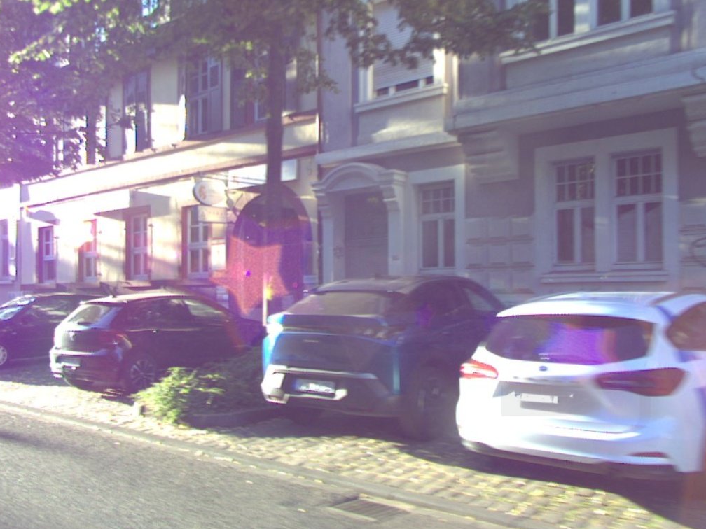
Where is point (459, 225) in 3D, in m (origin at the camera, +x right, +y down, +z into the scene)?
(1.99, -0.71, 13.38)

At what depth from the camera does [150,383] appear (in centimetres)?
1012

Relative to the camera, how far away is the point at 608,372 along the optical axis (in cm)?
472

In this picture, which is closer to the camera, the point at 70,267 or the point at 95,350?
the point at 95,350

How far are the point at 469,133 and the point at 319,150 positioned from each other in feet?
13.8

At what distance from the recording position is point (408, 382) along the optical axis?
672 centimetres

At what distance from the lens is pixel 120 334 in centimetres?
981

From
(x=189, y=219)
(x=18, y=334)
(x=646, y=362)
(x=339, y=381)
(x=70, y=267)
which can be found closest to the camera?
(x=646, y=362)

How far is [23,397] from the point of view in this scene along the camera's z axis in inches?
408

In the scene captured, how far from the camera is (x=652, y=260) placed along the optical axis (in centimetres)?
1157

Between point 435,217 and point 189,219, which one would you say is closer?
point 435,217

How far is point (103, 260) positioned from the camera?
21.2 m

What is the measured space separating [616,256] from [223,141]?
400 inches

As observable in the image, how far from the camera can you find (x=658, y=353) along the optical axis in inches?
186

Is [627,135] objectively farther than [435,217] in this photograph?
No

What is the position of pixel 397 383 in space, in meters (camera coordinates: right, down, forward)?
(0.41, 1.09, 6.59)

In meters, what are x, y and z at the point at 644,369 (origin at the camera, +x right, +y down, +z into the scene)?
(1.91, 0.67, 4.68)

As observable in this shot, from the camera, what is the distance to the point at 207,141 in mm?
18117

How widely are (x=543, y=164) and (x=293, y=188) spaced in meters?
6.02

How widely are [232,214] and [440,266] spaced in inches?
239

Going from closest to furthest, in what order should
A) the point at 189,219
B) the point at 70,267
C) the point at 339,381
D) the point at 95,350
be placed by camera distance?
the point at 339,381 → the point at 95,350 → the point at 189,219 → the point at 70,267

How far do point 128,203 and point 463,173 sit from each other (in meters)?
11.0

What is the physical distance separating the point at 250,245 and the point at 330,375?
11923mm
